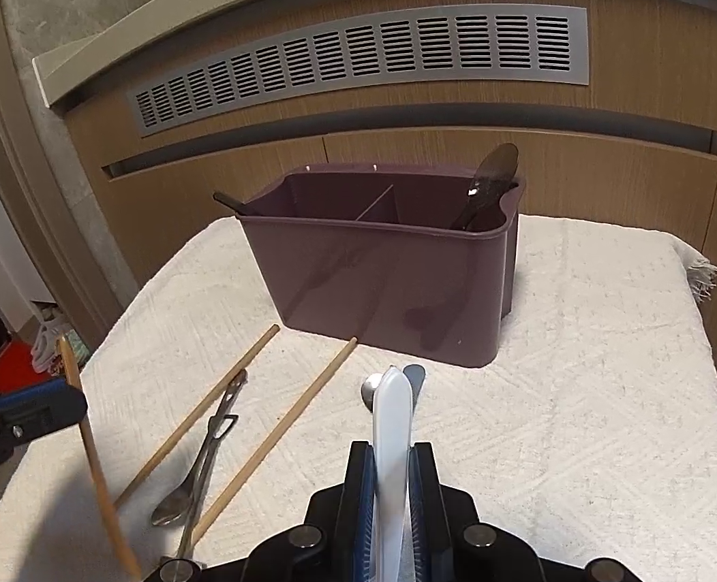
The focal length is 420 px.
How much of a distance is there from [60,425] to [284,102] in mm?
417

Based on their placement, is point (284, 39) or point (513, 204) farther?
point (284, 39)

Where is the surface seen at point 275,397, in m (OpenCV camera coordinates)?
(-0.060, 0.074, 0.286)

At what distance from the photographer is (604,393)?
230 mm

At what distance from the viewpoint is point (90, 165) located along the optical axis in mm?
634

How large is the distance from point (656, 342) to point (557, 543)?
175 millimetres

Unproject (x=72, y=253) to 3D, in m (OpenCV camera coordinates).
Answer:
(-0.524, -0.086, 0.640)

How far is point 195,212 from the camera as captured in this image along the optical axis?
61.7 centimetres

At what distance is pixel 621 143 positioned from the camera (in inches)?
13.41

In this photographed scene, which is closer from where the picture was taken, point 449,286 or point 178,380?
point 449,286

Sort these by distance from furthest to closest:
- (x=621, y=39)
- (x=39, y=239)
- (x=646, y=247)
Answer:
(x=39, y=239)
(x=646, y=247)
(x=621, y=39)

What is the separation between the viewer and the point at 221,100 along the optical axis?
479mm

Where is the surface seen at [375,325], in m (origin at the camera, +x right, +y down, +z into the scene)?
(0.012, 0.024, 0.290)

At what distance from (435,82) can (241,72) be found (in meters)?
0.230

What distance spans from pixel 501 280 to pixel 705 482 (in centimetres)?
17.7

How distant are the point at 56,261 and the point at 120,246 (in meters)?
0.145

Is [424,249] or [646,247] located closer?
[424,249]

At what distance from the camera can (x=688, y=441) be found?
18.4 centimetres

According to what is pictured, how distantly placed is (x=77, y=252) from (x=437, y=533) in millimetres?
800

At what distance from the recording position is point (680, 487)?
16.4cm

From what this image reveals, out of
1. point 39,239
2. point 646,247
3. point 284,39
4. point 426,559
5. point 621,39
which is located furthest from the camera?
point 39,239

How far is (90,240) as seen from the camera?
67.8 cm

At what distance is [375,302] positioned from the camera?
10.81 inches
